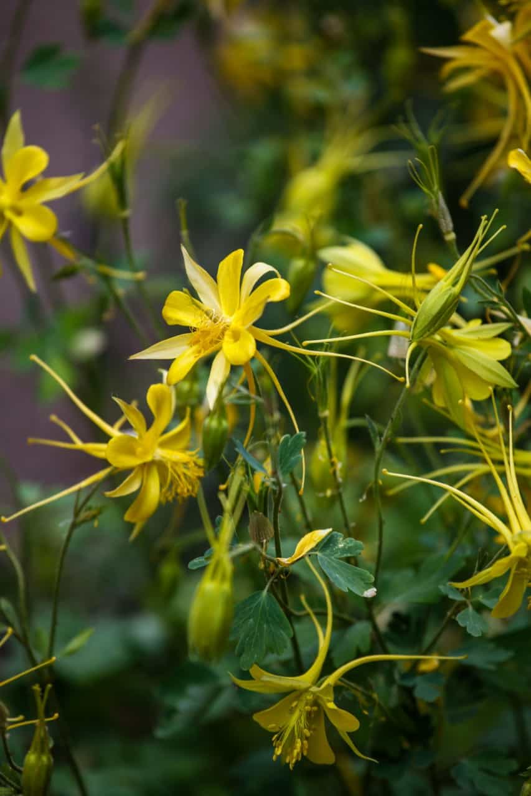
longest dimension the columbine flower bud at [447, 290] -> approx. 4.3 centimetres
The green stem at [380, 458]: how wide? -> approx. 0.2 centimetres
With the gripper opened to 7.6 centimetres, will the yellow columbine flower at [226, 324] fit between the fingers? -> yes
How wide do my fingers need to spread to hold the green leaf at [259, 628]? -> approx. 1.8 centimetres
What's the range from the camera to the yellow columbine flower at [226, 324]? -> approx. 35.2 centimetres
Would you say the drooping yellow flower at [309, 699] is wider than 3 centimetres? -> yes
